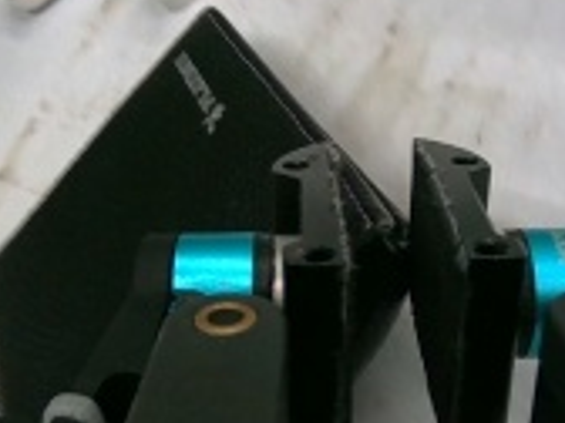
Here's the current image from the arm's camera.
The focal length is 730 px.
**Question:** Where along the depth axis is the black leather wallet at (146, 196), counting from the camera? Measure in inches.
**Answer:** Around 6.2 inches

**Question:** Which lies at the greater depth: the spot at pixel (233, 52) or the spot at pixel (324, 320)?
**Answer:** The spot at pixel (233, 52)

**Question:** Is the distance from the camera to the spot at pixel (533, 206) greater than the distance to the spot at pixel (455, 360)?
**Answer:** Yes

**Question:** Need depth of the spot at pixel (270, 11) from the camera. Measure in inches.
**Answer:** Around 8.0 inches

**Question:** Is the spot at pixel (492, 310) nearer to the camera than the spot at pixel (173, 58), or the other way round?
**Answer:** The spot at pixel (492, 310)

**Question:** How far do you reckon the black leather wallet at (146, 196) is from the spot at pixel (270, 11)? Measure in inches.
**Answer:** Around 2.9 inches

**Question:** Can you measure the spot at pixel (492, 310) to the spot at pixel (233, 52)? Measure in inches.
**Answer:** Around 4.0 inches

